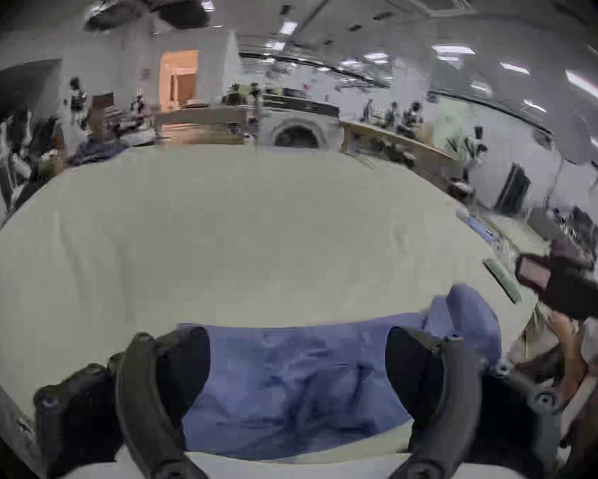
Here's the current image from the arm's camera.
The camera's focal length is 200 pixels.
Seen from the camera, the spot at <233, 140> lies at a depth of 154 cm.
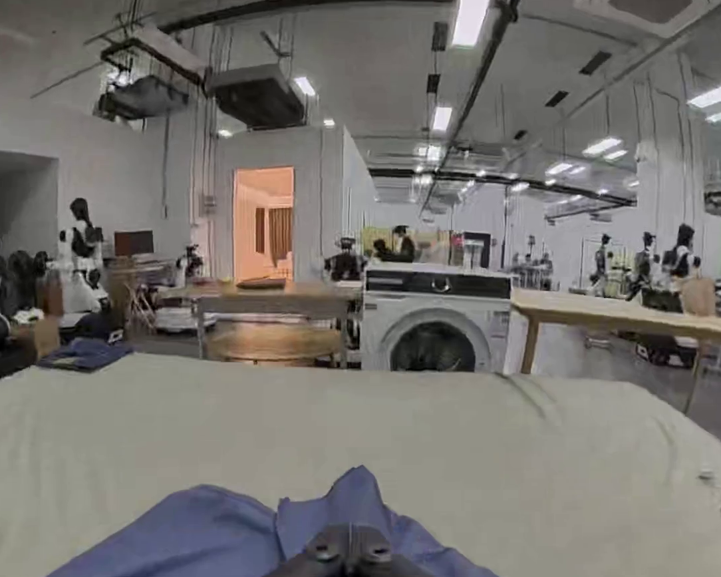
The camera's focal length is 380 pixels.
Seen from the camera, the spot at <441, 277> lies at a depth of 144 cm.
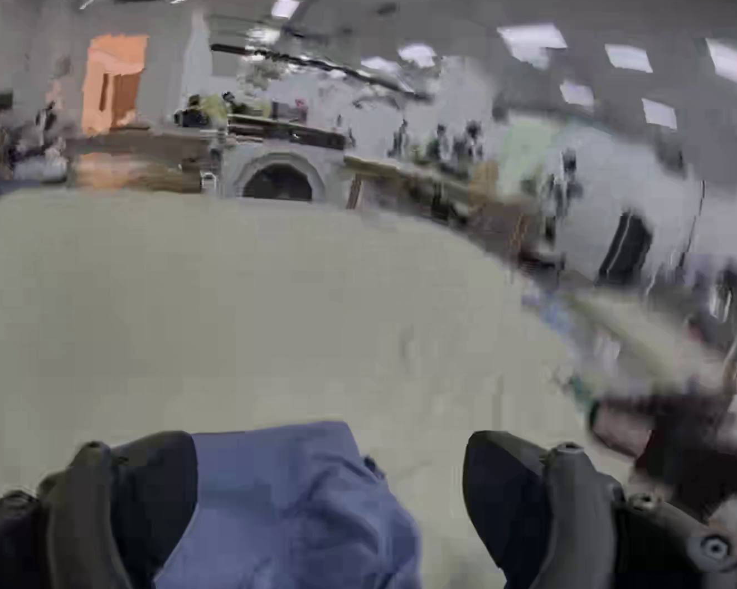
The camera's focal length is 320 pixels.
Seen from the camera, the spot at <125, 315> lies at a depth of 33 cm.
